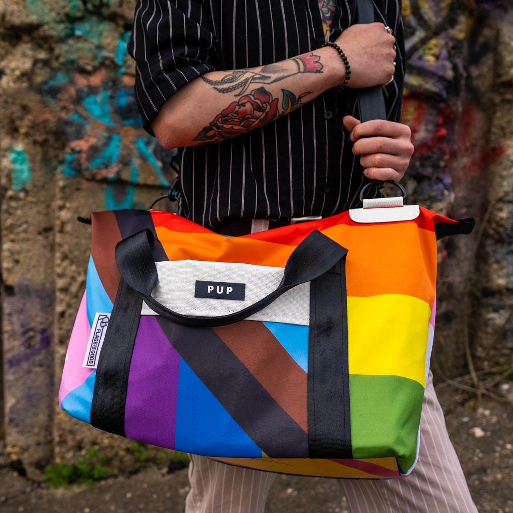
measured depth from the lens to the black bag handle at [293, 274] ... 88.1 cm.
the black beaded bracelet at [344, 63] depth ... 92.5 cm.
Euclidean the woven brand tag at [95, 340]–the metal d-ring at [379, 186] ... 45.7 cm.
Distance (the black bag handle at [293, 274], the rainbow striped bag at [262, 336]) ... 9.0 cm.
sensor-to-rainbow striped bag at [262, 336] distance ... 86.4 cm.
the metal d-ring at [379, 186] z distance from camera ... 99.8 cm.
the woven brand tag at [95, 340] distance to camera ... 90.3 cm.
